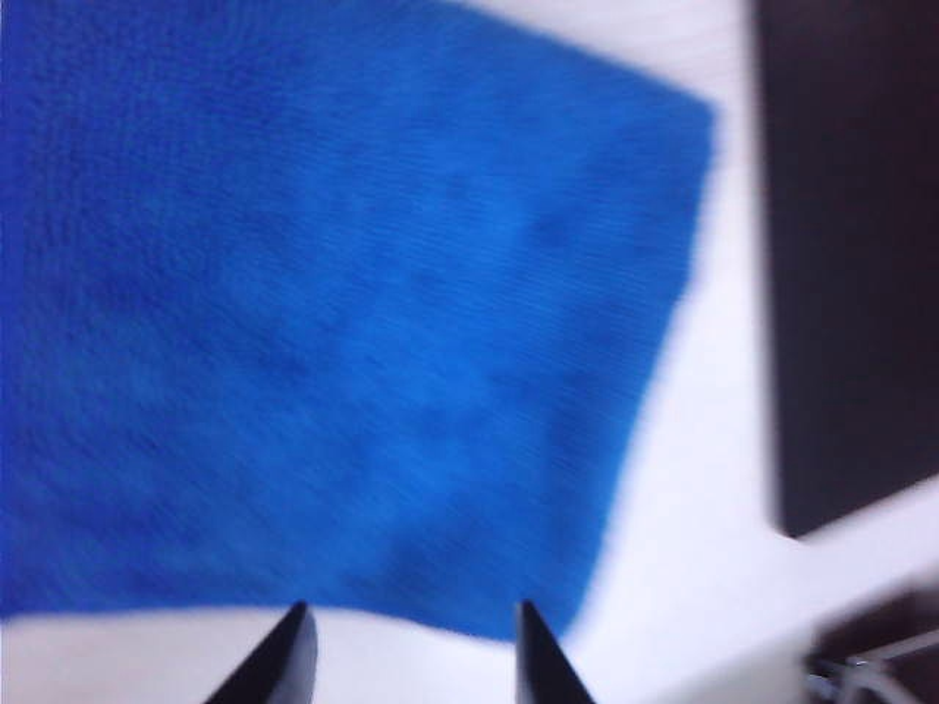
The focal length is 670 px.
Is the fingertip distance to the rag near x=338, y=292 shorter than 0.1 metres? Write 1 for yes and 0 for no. 1
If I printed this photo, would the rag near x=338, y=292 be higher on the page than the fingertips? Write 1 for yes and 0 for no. 1
